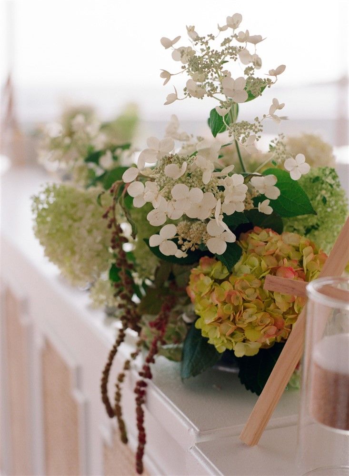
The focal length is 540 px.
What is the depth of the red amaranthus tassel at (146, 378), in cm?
73.1
